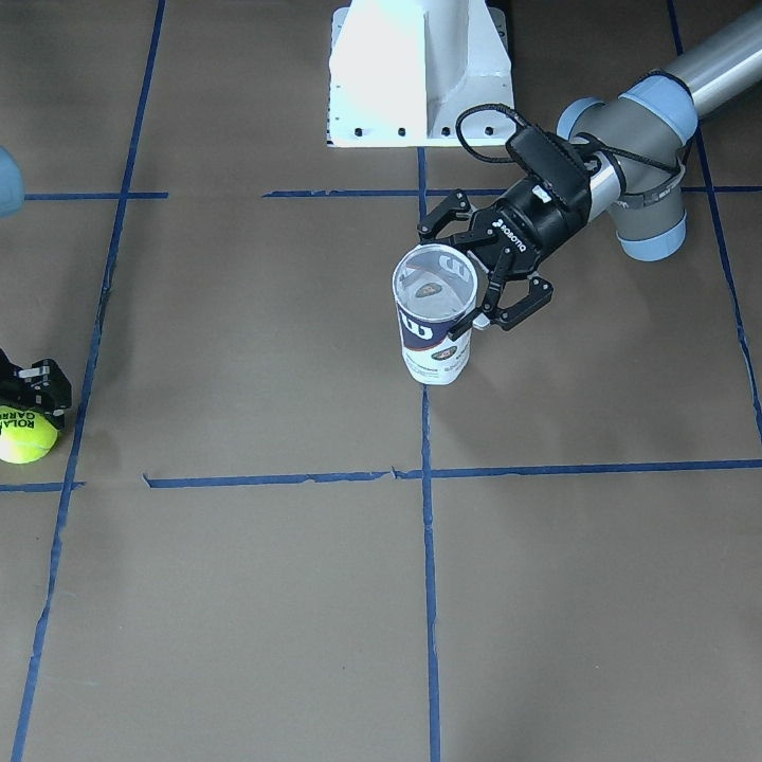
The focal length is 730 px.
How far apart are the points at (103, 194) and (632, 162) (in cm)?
70.1
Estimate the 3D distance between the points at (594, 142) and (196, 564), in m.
0.60
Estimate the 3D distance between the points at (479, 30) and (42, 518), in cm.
81.8
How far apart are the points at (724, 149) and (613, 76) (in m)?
0.20
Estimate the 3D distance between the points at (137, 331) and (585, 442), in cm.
55.8
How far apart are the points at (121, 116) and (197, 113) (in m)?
0.10
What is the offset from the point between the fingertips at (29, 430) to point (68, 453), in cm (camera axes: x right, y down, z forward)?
3.9, 2.7, 0.8
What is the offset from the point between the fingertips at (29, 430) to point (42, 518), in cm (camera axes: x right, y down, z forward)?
2.7, 9.4, -1.9
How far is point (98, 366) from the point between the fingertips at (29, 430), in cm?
10.5
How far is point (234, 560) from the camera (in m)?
0.79
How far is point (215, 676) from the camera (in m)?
0.74
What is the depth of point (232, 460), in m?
0.83
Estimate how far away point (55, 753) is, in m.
0.70
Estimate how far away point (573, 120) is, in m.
0.88
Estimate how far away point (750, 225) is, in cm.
100.4
